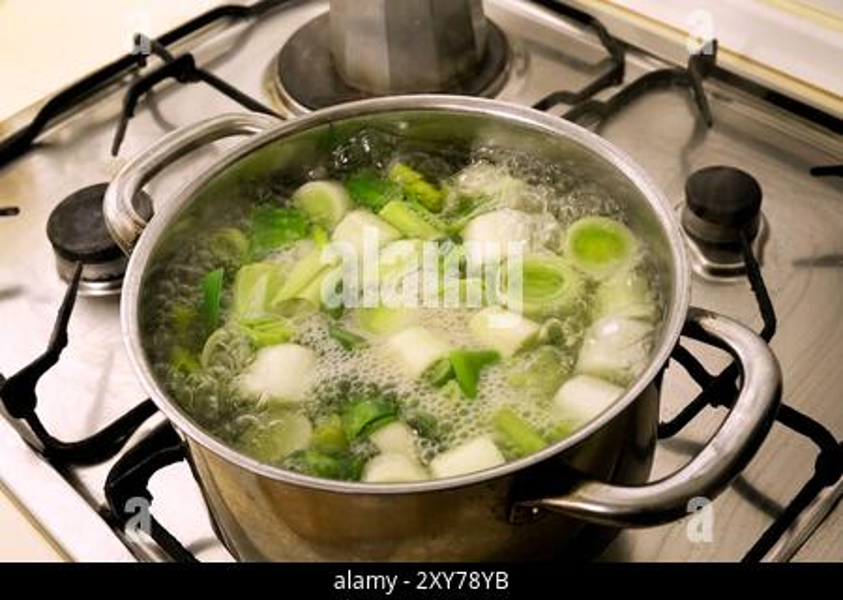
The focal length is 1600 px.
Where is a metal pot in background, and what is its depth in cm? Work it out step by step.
Location: (488, 495)
Edges: (111, 231), (735, 473)
Size in pixels = sqrt((735 - 111)^2 + (473 - 231)^2) = 669 px
True size ≈ 24.4 cm
Depth = focal length * true size / size in pixels = 1600 * 24.4 / 669 = 58.4 cm
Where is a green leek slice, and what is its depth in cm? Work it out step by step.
Location: (600, 246)
Edges: (566, 242), (635, 250)
Size in pixels = sqrt((635 - 566)^2 + (250 - 242)^2) = 69 px
True size ≈ 2.9 cm
Depth = focal length * true size / size in pixels = 1600 * 2.9 / 69 = 67.2 cm
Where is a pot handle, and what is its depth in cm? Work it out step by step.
Location: (707, 460)
Edges: (600, 524), (774, 359)
Size in pixels = sqrt((774 - 600)^2 + (524 - 359)^2) = 240 px
True size ≈ 8.4 cm
Depth = focal length * true size / size in pixels = 1600 * 8.4 / 240 = 56.0 cm
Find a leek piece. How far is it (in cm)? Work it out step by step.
Location: (546, 287)
Edges: (501, 291), (583, 285)
Size in pixels = sqrt((583 - 501)^2 + (291 - 285)^2) = 82 px
True size ≈ 3.4 cm
Depth = focal length * true size / size in pixels = 1600 * 3.4 / 82 = 66.3 cm
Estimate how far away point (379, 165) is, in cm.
71.9
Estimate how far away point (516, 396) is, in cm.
63.2
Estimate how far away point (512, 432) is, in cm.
61.6
